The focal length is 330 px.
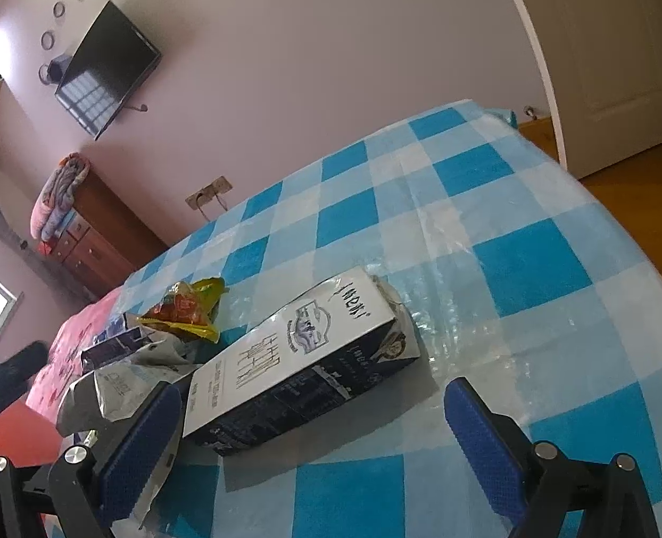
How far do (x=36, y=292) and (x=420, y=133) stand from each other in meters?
3.089

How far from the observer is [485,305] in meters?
0.159

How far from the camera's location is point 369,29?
3.224 feet

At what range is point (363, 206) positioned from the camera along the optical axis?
27.9 centimetres

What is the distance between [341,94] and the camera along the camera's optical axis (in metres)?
1.214

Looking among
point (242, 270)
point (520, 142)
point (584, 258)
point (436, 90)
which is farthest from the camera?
point (436, 90)

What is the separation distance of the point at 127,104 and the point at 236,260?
1614 millimetres

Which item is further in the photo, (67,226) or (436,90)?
(67,226)

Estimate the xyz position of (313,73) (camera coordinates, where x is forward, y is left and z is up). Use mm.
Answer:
(1158, 61, 792)

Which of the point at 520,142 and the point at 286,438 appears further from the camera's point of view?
the point at 520,142

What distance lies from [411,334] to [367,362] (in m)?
0.026

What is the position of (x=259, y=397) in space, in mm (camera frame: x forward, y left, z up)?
(150, 35, -63)

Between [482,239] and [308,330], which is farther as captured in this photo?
[482,239]

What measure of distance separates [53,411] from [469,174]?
119.5cm

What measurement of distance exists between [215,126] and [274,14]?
0.624 m

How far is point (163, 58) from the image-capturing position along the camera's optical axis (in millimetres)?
1121

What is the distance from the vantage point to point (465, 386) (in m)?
0.099

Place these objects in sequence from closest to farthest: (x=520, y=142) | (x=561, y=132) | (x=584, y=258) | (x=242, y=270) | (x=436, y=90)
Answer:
1. (x=584, y=258)
2. (x=520, y=142)
3. (x=242, y=270)
4. (x=561, y=132)
5. (x=436, y=90)

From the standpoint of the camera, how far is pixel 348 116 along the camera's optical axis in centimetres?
128.9

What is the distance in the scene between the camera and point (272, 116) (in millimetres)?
1334

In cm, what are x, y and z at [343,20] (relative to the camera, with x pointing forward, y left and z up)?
(96.7, -5.9, 93.2)

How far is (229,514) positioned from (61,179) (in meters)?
2.145

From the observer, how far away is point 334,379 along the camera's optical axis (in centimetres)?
15.2
